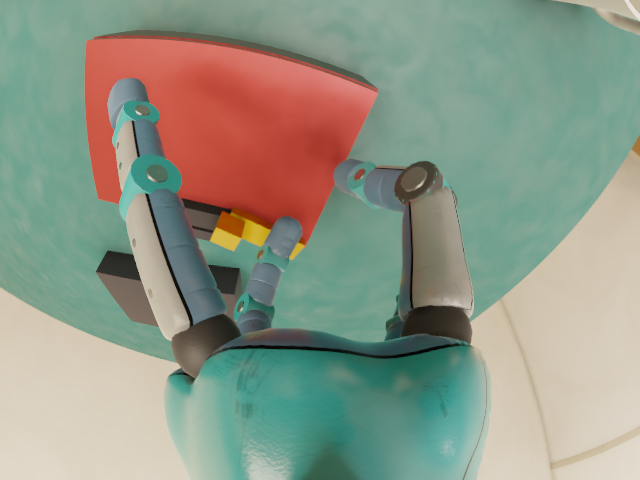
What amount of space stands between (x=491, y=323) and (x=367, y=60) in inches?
68.99

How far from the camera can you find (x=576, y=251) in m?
1.027

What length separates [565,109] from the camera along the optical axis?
0.448ft

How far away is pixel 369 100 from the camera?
0.106 meters

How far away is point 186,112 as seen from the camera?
0.104m

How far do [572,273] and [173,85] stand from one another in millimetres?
1898

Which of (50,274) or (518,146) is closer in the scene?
(518,146)

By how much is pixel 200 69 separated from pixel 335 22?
87 millimetres

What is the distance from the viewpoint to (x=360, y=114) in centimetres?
11.1

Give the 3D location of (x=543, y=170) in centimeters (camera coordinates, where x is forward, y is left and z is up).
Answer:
(18.5, -22.8, 7.1)

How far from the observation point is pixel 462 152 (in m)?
0.179

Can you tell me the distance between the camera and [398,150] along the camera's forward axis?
0.591 feet

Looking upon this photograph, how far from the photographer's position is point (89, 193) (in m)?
0.186

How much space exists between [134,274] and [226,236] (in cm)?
18.8

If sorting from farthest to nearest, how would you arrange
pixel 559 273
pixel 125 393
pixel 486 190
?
1. pixel 559 273
2. pixel 125 393
3. pixel 486 190

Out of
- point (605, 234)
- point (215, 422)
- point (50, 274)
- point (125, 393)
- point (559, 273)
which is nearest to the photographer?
point (215, 422)

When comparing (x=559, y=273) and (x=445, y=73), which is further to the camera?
(x=559, y=273)

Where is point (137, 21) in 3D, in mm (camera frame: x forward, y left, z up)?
(95, 121, 145)

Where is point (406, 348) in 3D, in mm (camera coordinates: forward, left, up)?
(39, -15, -18)

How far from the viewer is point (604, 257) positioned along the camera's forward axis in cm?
82.1

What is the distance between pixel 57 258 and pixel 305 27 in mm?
455

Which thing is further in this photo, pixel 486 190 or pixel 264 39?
pixel 486 190

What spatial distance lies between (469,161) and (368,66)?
0.380 ft
